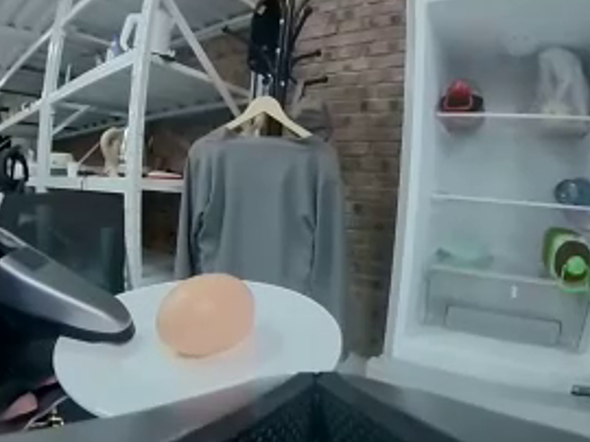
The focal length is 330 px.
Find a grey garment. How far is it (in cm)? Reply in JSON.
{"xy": [261, 202], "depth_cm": 91.8}
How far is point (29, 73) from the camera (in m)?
2.10
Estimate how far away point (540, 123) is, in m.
0.78
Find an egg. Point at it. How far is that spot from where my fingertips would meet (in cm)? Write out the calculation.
Where the fingertips would meet: pixel (298, 377), depth ≈ 10.7 cm
Egg: pixel (208, 316), depth ≈ 16.4 cm
Forward = object depth - fingertip depth = 16.4 - 10.7 = 5.7 cm
Right of the fingertips ≈ -5.0 cm
Down from the fingertips ≈ -0.4 cm
Distance = √(forward² + right² + down²) = √(5.7² + (-5.0)² + (-0.4)²) = 7.6 cm
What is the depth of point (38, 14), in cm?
226.6
